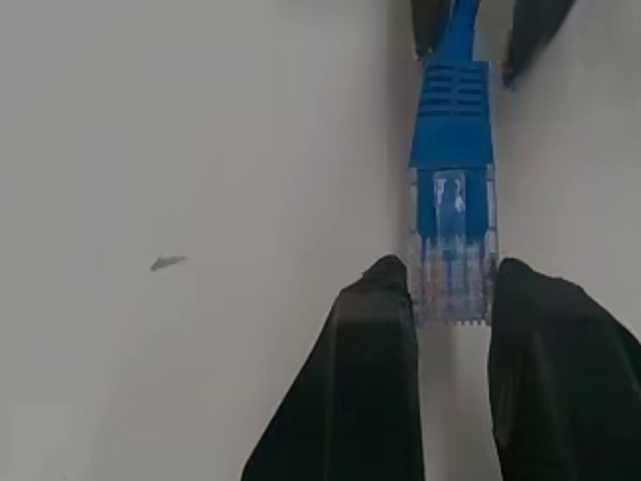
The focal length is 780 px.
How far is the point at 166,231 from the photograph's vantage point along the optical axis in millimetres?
160

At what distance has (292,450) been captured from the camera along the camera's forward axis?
68 mm

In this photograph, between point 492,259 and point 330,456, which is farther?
point 492,259

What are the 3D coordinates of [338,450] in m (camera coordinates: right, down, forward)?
(0.002, 0.018, 0.066)

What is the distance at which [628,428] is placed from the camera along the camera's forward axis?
0.212 ft

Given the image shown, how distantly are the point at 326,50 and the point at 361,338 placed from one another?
0.389 feet

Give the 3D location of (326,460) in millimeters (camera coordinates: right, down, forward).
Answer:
(1, 18, 66)

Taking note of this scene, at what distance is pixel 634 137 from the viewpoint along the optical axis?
0.506ft

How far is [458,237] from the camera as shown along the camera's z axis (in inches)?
3.94

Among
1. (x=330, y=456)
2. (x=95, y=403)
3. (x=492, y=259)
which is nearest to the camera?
(x=330, y=456)

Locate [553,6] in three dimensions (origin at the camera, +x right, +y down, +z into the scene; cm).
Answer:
(3.4, -3.4, 11.0)

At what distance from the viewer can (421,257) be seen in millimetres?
100

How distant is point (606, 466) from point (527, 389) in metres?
0.013

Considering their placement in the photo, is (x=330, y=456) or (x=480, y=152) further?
(x=480, y=152)

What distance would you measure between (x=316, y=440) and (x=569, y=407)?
0.072 ft

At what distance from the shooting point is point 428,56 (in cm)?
12.3

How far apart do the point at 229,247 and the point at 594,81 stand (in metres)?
0.086

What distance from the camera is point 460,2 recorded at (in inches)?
5.00

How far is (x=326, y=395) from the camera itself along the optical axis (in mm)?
72

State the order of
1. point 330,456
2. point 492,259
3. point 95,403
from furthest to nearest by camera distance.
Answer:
point 95,403 > point 492,259 > point 330,456

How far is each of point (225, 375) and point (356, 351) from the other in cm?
6.4
